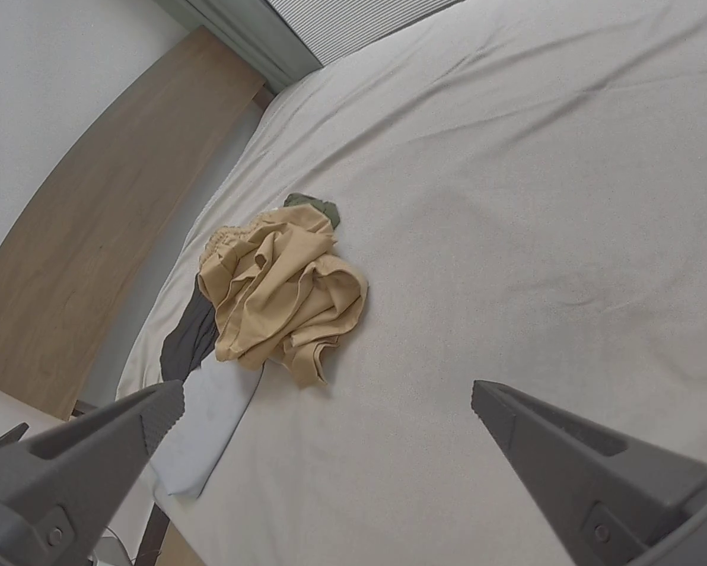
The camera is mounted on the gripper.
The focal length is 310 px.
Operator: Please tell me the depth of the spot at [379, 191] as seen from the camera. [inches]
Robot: The depth is 19.6 in.
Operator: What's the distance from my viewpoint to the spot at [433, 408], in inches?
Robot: I'd say 12.0 in.
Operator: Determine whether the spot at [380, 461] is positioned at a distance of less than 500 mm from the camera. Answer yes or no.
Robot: Yes.
